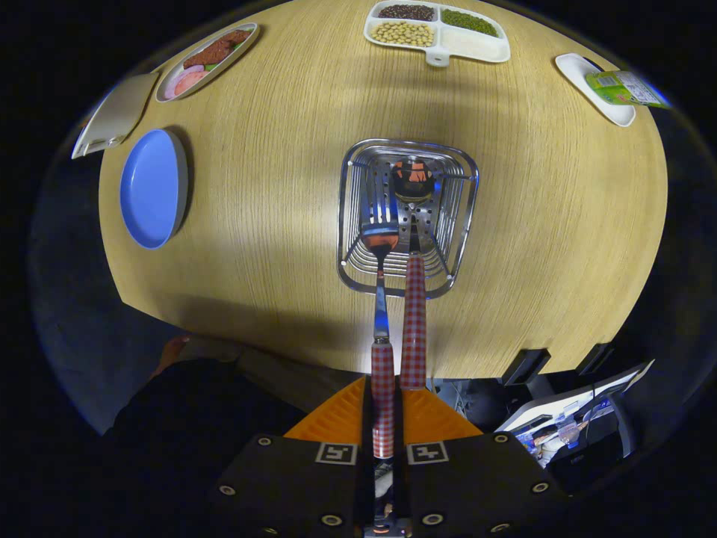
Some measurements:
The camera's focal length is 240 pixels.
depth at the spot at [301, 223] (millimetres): 252
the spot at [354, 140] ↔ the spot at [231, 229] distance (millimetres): 185
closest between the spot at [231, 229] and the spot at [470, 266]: spot at [470, 266]
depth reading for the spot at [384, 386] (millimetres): 108
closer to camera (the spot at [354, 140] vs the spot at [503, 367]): spot at [354, 140]
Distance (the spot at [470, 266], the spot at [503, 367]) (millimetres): 209
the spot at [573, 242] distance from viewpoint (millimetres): 193
